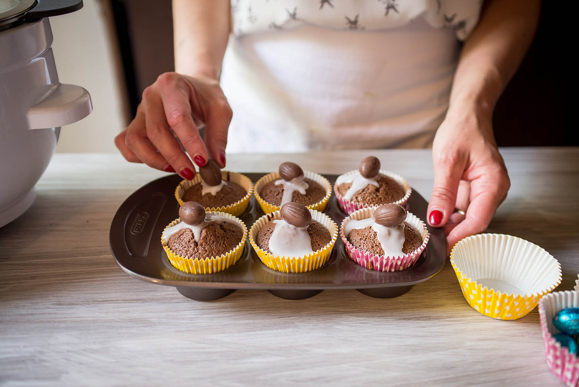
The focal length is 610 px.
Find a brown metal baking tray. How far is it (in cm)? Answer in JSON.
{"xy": [248, 268], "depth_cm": 51.9}
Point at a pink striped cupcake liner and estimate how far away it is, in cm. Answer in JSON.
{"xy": [382, 259], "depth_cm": 50.5}
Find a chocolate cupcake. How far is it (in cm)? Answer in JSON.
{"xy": [293, 239], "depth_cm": 51.9}
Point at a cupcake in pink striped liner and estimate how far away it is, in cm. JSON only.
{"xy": [384, 237], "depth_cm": 51.7}
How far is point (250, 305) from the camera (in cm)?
50.8
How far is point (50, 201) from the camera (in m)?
0.64
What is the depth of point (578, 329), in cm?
44.0
